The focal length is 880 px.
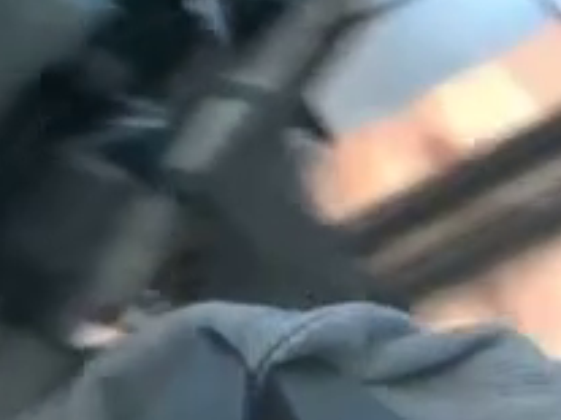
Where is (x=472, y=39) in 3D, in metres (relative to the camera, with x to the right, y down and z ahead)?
(0.473, -0.429, 2.294)

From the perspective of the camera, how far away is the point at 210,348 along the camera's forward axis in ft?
0.324

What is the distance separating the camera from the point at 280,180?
184mm

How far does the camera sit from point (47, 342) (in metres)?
0.168

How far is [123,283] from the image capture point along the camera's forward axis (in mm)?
177

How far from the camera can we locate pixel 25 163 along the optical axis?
0.169 meters

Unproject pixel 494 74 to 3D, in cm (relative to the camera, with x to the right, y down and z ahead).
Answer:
(13.7, -8.8, 59.8)

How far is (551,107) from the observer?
21.41 inches

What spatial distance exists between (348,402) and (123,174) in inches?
4.11

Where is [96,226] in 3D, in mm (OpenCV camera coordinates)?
(-38, 3, 175)

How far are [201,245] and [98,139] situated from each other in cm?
3.1

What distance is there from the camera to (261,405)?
0.286 feet

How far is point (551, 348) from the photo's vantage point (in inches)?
16.78

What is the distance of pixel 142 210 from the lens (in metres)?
0.178
